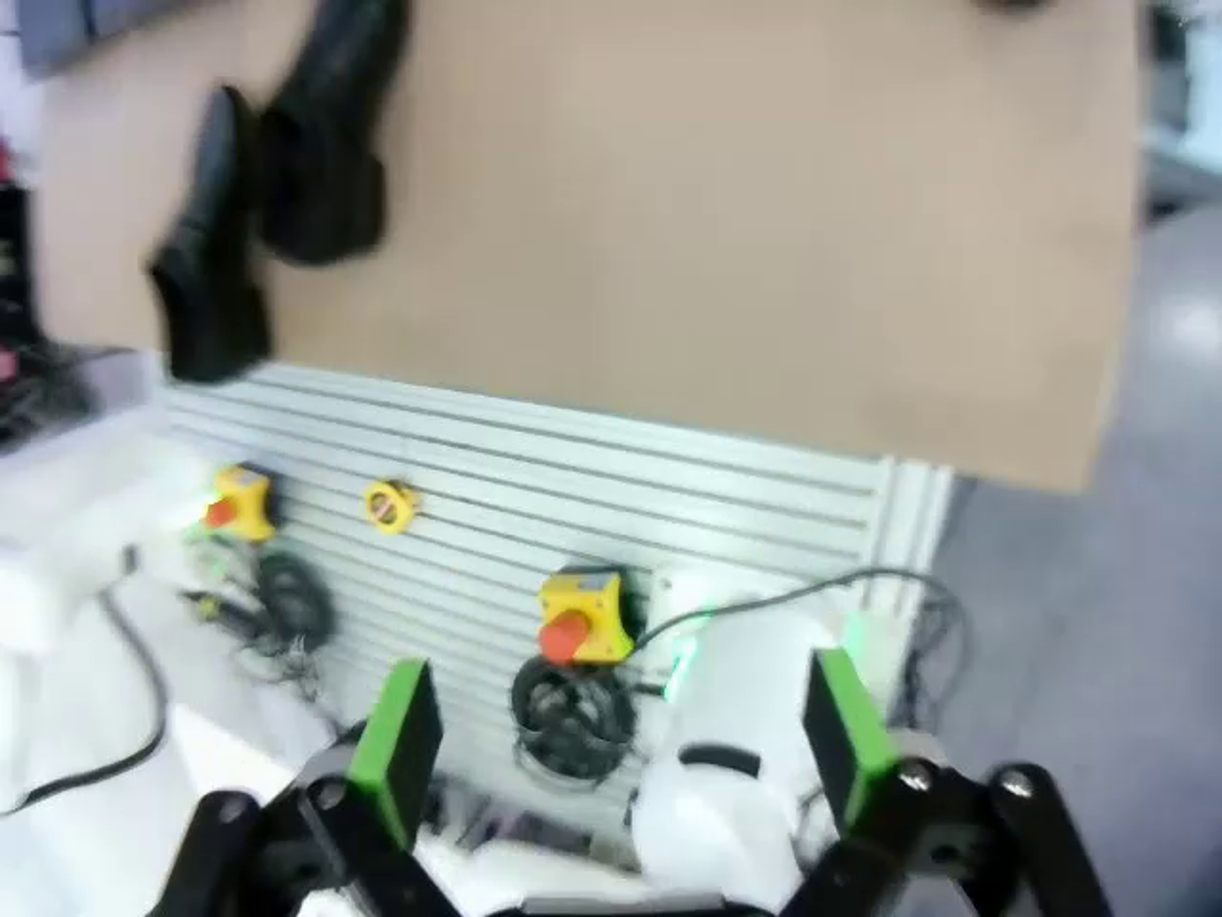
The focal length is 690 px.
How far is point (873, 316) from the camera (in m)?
0.385
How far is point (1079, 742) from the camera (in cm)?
125.0
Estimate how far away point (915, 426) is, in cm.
39.7
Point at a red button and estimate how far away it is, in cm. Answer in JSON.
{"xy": [566, 631], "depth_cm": 60.9}
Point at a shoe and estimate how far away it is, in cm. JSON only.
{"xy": [325, 191], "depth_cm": 40.7}
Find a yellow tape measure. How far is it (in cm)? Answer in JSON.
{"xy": [392, 501], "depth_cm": 73.6}
